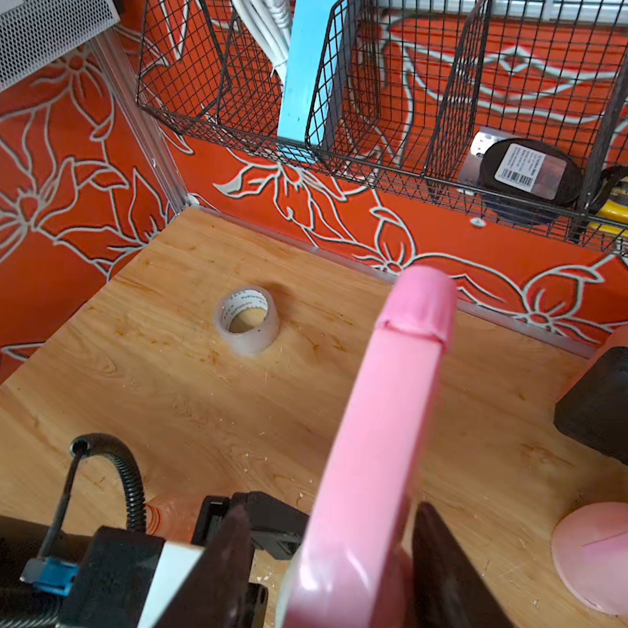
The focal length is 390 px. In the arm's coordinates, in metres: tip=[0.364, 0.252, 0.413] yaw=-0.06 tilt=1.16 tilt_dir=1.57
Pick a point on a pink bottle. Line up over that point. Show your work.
Pink bottle: pixel (621, 551)
Where the gripper would land: (378, 624)
Gap right in the picture ≈ 0.182 m
Gap up in the picture ≈ 0.034 m
Picture right, in the arm's axes = (cos(yaw), sin(yaw)) = (cos(-0.06), sin(-0.06)) = (0.998, -0.060)
Picture up, in the arm's axes = (-sin(yaw), cos(yaw)) = (0.060, 0.998)
Move = gap right × picture right + gap up × picture up = 0.182 × (0.998, -0.060) + 0.034 × (0.060, 0.998) = (0.184, 0.023) m
New position = tip + move = (0.364, 0.252) + (0.184, 0.023) = (0.548, 0.275) m
Length of the move = √(0.184² + 0.023²) = 0.185 m
Lined up already (within 0.02 m)? 0.185 ≥ 0.02, so no
